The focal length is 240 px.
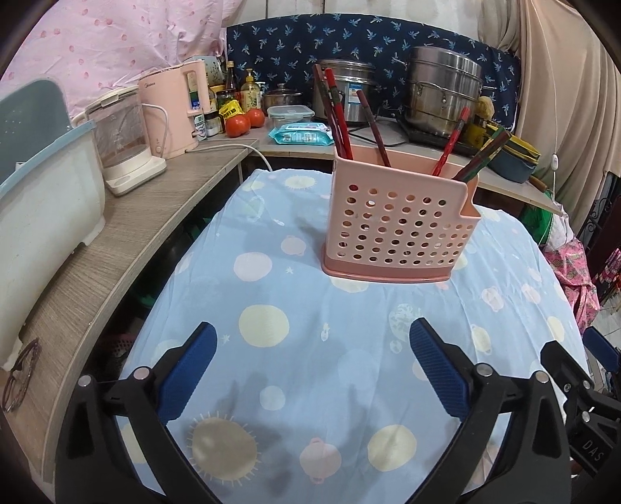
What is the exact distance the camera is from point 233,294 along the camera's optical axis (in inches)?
10.23

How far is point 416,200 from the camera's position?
212 mm

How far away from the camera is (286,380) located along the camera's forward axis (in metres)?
0.195

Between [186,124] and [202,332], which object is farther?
[186,124]

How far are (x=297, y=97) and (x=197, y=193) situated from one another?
2.487ft

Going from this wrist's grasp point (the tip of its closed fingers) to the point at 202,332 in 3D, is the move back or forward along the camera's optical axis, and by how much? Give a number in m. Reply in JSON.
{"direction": "back", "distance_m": 0.039}

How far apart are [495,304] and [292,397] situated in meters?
0.288

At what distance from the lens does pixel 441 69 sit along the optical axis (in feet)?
1.628

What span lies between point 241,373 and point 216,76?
118.2 centimetres

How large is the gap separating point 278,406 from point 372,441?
9.0 cm

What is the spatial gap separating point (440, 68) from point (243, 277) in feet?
2.635

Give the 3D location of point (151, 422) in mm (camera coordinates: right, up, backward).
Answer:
(-42, -45, -40)

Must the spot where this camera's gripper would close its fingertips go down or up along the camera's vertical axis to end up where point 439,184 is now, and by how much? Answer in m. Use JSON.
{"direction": "up", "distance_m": 0.098}

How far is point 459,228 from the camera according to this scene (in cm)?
23.6

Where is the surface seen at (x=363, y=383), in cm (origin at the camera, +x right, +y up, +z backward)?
(4.8, -12.3, -19.4)

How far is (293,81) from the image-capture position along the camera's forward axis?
92.9cm

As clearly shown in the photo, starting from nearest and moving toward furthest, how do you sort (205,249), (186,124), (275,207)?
(205,249) < (275,207) < (186,124)

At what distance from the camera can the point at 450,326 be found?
23.6 cm

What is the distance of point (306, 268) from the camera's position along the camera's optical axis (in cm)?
29.4

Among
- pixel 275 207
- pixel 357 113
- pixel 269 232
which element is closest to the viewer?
pixel 269 232

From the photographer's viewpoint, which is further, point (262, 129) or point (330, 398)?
point (262, 129)

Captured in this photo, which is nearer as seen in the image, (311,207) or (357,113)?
(311,207)

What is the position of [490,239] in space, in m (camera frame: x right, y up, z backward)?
(0.347, 0.024, -0.367)

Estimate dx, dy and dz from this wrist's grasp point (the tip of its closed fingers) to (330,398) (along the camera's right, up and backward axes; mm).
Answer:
(18, -97, -53)

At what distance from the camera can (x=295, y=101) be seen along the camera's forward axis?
2.833 ft

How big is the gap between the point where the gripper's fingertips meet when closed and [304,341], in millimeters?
110

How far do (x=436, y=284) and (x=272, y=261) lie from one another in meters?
0.217
